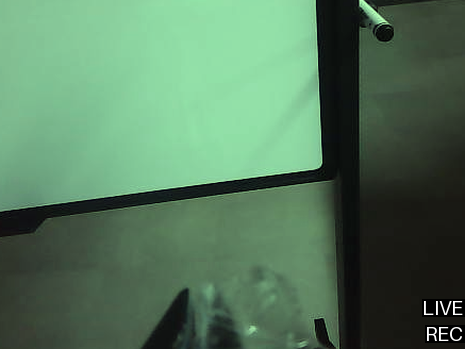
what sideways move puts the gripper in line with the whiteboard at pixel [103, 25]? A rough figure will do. left: 0.13 m
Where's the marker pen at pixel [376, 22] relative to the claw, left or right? right
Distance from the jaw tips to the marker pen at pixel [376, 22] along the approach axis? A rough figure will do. 0.36 m
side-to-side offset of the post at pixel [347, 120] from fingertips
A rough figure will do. right: 0.11 m
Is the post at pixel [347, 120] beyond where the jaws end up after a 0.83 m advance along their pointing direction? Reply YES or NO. NO
